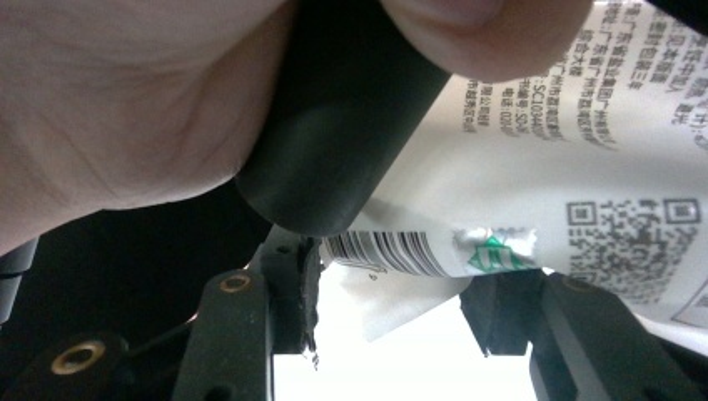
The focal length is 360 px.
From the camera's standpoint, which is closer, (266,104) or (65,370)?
(65,370)

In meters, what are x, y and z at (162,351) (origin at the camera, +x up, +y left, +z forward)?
(-0.026, 0.032, 0.061)

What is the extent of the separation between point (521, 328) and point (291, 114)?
2.67 inches

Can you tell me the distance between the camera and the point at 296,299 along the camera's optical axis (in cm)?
7.9

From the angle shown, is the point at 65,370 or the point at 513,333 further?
the point at 513,333

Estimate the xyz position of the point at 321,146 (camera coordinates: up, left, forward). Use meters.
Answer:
(0.011, 0.006, 0.072)

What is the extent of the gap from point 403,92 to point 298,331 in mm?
55

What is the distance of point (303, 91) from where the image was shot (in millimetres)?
68

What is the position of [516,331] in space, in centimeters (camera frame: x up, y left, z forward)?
(-3.0, -3.7, 8.1)

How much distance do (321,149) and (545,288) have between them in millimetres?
54

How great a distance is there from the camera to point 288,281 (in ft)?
0.260

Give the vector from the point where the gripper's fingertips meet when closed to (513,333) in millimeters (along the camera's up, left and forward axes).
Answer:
(-23, -27, -31)

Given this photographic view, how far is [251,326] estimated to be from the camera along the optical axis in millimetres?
61

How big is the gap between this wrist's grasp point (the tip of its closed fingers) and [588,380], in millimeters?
67

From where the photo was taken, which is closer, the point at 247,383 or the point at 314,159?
the point at 247,383

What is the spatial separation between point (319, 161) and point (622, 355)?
6.0 cm

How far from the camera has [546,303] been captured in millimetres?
73

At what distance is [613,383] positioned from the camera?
5.0 centimetres

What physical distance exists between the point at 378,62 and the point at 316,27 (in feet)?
0.043

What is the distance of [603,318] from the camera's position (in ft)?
0.205

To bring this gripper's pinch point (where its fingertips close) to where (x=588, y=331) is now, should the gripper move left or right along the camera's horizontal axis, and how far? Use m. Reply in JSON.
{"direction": "right", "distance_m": 0.030}

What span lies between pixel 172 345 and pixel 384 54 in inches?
2.45

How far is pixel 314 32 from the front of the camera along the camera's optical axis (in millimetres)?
65

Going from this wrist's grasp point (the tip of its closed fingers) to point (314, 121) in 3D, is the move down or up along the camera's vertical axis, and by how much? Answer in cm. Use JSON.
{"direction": "up", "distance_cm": 2.2}

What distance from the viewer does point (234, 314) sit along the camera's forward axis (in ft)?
0.208
